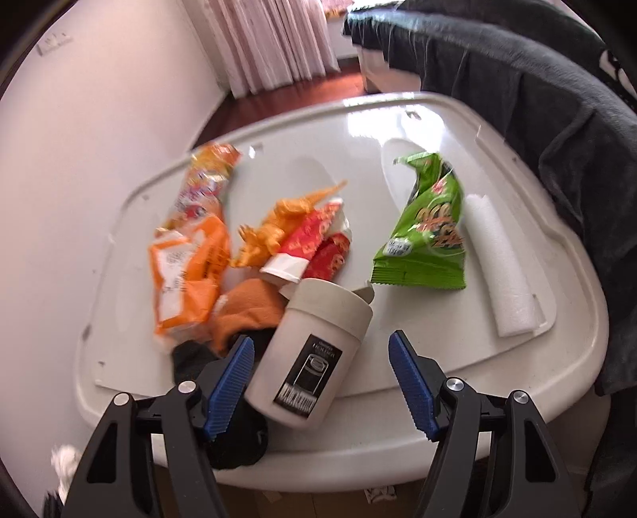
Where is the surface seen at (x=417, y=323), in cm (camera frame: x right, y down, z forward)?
(6.6, 3.3, 15.7)

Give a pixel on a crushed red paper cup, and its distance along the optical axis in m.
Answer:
(311, 243), 0.169 m

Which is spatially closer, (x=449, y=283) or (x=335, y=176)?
(x=449, y=283)

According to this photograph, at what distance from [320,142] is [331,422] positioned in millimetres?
302

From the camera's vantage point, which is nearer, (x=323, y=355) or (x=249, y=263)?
(x=323, y=355)

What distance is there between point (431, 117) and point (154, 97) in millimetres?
1138

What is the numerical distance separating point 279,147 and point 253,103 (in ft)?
5.00

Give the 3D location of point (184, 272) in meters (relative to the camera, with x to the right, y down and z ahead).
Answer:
(-0.103, -0.002, 0.164)

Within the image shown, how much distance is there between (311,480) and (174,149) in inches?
48.27

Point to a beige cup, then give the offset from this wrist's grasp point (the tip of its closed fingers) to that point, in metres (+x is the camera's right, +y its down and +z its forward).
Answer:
(311, 359), offset (-0.006, 0.004, -0.014)

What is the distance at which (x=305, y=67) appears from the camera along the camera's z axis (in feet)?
4.19

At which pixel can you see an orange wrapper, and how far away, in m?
(187, 271), 0.165 m

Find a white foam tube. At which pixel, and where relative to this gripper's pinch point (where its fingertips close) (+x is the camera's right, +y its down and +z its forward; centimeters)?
[502, 271], offset (12.6, -4.0, 0.8)

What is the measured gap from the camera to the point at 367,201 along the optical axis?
8.60 inches

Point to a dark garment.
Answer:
(518, 80)

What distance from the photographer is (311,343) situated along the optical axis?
118mm

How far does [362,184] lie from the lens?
0.23m

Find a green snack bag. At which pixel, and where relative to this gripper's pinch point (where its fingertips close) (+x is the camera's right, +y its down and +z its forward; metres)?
[426, 235], offset (0.058, -0.059, -0.001)

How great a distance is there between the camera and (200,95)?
105.5 cm

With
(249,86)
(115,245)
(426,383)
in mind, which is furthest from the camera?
(249,86)

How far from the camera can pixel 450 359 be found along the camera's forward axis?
0.458 ft

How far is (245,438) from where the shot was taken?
0.11 m

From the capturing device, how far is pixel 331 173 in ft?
0.81
